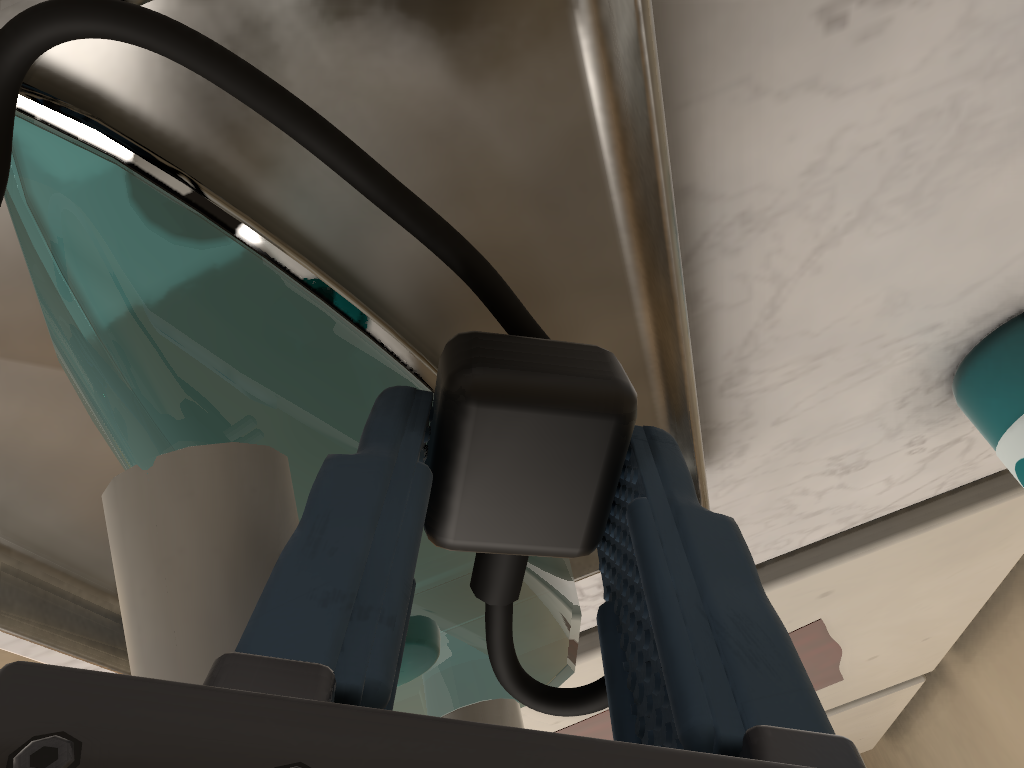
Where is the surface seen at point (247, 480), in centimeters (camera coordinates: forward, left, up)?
(14.9, 5.3, -1.9)

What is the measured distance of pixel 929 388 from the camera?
371 millimetres

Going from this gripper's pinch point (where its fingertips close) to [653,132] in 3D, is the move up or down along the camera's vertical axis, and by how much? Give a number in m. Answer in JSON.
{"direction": "up", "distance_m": 0.074}

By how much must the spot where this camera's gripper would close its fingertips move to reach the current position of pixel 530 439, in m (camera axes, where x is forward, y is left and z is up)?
(-0.022, -0.002, 0.007)

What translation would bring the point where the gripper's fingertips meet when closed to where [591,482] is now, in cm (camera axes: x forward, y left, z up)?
(-1.7, -1.3, -0.1)

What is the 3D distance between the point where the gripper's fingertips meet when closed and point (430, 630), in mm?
87

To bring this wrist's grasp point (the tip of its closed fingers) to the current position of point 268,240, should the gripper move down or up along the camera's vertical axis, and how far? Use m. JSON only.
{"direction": "up", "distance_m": 0.053}

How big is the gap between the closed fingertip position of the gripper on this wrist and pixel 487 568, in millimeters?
21

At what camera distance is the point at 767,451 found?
375 mm

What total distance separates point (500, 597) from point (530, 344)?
5.3cm

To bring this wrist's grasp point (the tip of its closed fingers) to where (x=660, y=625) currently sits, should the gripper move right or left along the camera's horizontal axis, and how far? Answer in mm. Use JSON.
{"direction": "right", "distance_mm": 18}

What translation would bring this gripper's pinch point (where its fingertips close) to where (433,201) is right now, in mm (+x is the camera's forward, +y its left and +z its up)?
(47, 22, 66)

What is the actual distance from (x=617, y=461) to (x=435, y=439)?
1.30 inches

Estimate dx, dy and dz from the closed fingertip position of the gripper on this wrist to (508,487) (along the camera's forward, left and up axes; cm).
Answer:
(-1.8, 0.2, -0.2)

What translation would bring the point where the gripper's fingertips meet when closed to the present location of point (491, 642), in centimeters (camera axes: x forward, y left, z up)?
(0.8, 0.6, -3.9)

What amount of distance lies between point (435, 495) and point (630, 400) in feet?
0.129

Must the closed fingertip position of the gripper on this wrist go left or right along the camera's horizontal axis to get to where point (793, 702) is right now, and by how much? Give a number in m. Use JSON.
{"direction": "right", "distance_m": 0.031}

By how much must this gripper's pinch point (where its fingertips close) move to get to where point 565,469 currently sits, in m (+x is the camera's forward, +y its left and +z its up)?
(-0.019, -0.008, 0.002)

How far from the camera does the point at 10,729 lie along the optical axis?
0.056 meters

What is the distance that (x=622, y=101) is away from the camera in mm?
184
